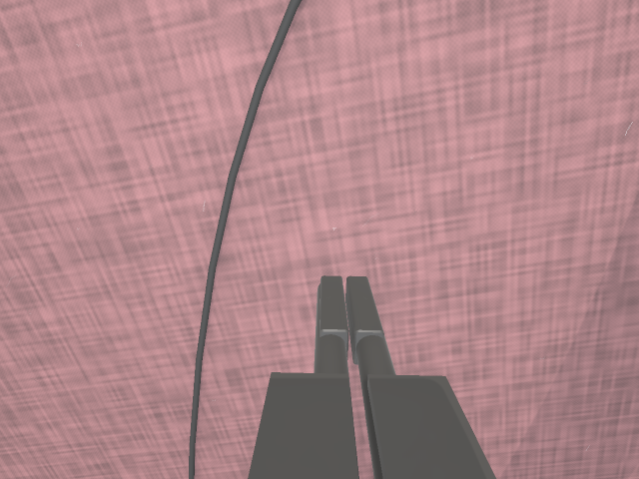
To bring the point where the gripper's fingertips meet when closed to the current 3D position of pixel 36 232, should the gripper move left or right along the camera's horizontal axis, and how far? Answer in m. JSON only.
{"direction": "left", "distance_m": 0.178}

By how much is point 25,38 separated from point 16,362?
0.206 metres

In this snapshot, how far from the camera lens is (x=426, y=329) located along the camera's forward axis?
20.1cm

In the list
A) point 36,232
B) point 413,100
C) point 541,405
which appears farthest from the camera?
point 541,405

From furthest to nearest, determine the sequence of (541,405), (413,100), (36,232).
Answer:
(541,405) > (36,232) > (413,100)

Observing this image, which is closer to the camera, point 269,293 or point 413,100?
point 413,100

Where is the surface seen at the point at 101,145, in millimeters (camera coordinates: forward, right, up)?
(168, -117, 50)

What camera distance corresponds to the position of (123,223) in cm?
18.3

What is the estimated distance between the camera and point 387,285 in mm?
192

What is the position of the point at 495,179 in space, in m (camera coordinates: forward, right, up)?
(0.169, 0.095, 0.032)

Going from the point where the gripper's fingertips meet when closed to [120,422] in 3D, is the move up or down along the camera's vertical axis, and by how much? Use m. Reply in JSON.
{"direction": "down", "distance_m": 0.114}

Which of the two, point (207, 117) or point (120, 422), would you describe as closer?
point (207, 117)

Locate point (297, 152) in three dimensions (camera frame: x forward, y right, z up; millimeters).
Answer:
(167, -12, 46)

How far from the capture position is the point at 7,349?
21.5cm

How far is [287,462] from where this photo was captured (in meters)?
0.060

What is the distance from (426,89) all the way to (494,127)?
40 mm

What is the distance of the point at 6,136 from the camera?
168 millimetres

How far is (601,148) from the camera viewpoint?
163 millimetres

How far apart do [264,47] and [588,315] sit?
9.56 inches

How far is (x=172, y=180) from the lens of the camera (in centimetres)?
17.4

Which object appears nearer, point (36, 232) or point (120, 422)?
point (36, 232)

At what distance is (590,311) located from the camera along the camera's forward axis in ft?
0.638

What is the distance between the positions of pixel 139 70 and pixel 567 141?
220 mm

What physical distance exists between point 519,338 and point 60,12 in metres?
0.308

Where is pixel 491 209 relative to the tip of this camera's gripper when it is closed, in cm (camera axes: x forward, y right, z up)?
(3.4, 8.5, 3.9)

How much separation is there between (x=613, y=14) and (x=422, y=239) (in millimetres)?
132

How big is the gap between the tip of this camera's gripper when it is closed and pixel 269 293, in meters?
0.070
